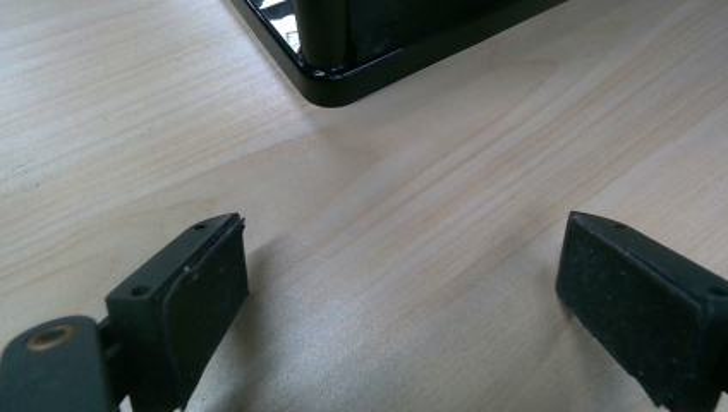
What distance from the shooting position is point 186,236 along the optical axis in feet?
0.25

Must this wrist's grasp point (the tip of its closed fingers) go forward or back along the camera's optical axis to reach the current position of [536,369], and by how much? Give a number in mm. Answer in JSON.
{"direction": "back", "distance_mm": 22}

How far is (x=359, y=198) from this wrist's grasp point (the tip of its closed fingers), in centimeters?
1.5

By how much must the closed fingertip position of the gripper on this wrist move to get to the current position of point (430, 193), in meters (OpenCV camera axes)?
(0.011, -0.012, 0.002)

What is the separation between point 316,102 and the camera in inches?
5.17

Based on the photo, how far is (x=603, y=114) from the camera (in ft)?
0.43

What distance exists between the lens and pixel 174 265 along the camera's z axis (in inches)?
2.60

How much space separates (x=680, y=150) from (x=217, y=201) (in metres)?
0.15

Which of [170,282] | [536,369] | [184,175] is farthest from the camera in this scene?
[184,175]

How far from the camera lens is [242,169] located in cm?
12.1

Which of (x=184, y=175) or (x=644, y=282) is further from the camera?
(x=184, y=175)

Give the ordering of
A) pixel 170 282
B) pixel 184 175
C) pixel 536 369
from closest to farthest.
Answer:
pixel 170 282, pixel 536 369, pixel 184 175

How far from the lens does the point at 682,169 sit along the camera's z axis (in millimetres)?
119

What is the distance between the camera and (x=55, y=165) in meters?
0.12

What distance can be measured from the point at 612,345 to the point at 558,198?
52 millimetres

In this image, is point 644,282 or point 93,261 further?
point 93,261

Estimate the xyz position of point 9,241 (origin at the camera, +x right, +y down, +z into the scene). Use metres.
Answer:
(-0.105, 0.010, 0.110)

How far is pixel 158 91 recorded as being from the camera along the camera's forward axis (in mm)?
137

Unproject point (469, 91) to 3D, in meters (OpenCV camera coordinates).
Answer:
(0.038, -0.042, 0.135)

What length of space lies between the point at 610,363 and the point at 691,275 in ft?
0.14

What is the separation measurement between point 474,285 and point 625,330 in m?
0.04

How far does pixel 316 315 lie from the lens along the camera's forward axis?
99 mm

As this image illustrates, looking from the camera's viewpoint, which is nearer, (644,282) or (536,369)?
(644,282)

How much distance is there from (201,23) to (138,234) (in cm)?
9.6

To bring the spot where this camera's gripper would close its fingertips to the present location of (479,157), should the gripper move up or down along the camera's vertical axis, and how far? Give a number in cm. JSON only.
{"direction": "up", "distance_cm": 2.4}

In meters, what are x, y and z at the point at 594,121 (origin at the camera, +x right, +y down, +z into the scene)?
(0.080, -0.030, 0.129)

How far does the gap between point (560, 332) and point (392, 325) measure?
4.4 cm
